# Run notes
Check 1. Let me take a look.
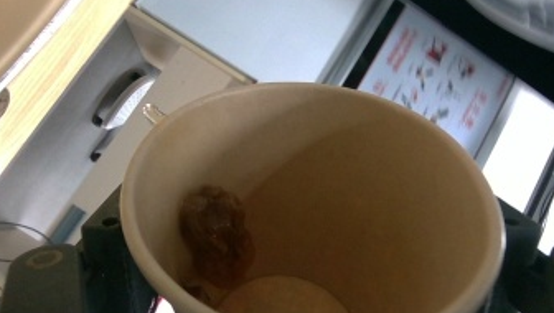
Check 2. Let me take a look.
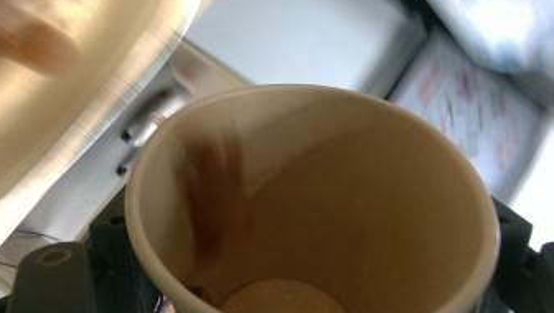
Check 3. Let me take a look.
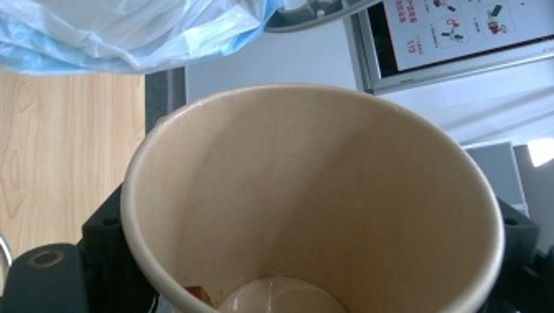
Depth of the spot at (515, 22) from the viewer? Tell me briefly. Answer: 130cm from the camera.
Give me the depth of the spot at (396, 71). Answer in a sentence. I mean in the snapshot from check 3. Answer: The spot at (396, 71) sits about 140cm away.
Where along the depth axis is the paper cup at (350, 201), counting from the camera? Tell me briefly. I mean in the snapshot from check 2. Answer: Maybe 13cm.
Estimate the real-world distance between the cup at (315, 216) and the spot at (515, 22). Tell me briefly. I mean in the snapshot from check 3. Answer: Looks like 151cm.
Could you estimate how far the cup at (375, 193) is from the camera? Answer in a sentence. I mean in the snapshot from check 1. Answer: I'd say 11cm.
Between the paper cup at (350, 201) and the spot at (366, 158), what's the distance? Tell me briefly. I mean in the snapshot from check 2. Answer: Looks like 2cm.
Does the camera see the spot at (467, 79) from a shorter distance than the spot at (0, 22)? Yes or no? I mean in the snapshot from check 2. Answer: no
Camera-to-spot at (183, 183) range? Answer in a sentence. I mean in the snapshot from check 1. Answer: Its depth is about 10cm.
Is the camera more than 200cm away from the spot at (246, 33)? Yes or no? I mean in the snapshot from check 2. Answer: no
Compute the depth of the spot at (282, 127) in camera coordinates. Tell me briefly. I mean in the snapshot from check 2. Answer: Maybe 12cm.
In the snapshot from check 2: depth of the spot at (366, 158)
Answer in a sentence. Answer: I'd say 11cm.
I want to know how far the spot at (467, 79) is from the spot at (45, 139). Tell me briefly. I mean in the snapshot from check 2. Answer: About 168cm apart.
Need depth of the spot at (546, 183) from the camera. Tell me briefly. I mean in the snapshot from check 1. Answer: 156cm or so.
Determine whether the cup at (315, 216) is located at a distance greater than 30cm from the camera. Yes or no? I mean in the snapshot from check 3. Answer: no
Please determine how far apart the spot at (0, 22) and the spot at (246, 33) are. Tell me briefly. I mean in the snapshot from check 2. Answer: Looks like 149cm.
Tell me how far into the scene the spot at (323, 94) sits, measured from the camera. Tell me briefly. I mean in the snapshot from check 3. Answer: Roughly 10cm.
